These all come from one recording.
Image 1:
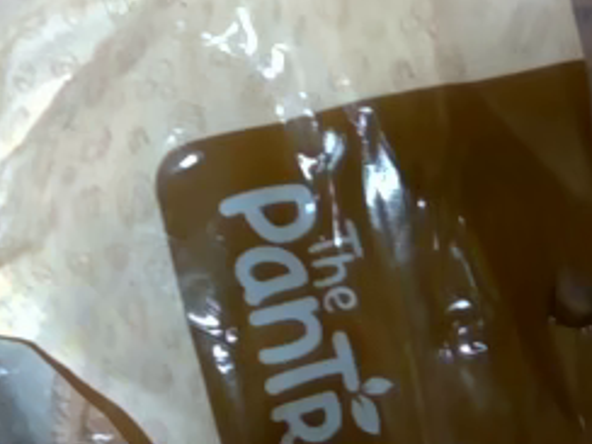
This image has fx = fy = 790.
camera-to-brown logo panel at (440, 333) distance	12.3 cm
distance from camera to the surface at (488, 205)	12.4 cm
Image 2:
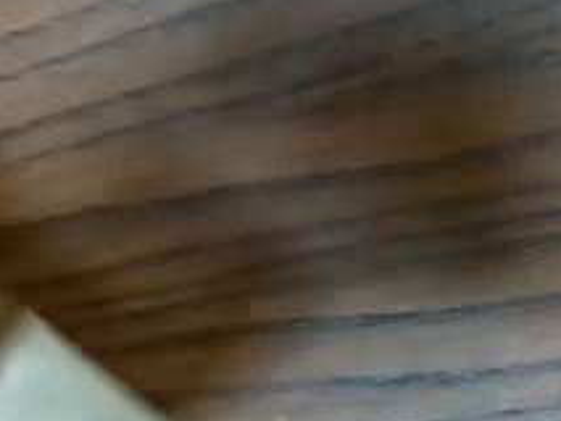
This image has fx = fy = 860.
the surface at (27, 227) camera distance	13.4 cm
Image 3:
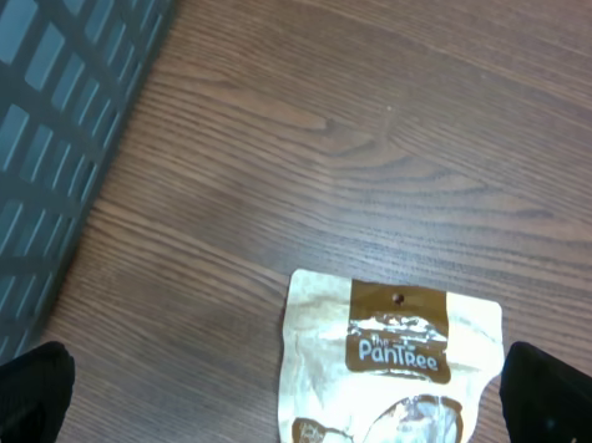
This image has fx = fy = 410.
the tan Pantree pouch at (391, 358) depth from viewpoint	27.6 cm
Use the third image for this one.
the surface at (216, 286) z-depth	29.4 cm
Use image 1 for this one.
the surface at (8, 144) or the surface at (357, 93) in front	the surface at (357, 93)
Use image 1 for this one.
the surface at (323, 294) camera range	12.6 cm
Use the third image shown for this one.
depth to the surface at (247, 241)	30.0 cm
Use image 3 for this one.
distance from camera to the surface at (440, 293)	30.5 cm
